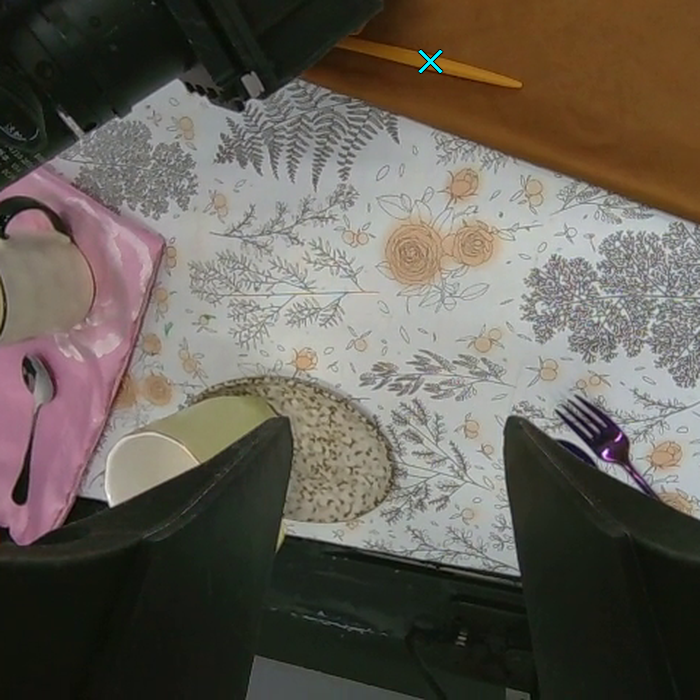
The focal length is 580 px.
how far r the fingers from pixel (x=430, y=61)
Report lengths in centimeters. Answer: Around 28.8 centimeters
